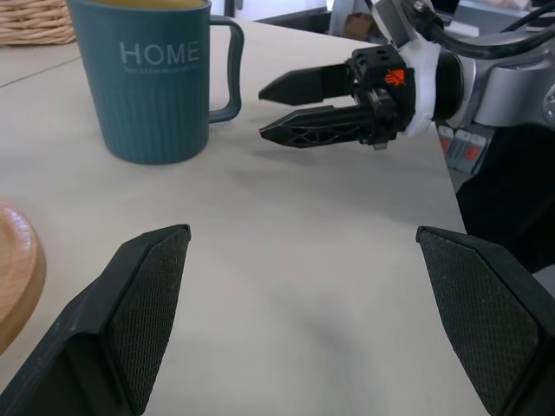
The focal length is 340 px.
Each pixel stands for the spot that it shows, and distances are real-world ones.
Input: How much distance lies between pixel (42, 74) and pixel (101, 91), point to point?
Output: Around 20.7 cm
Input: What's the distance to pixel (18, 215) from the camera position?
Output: Around 16.8 cm
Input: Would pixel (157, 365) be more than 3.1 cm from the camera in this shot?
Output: Yes
